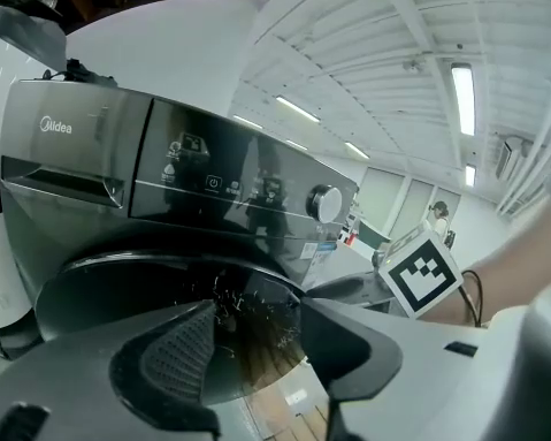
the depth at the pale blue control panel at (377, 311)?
not found
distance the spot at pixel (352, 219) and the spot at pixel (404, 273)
6035 millimeters
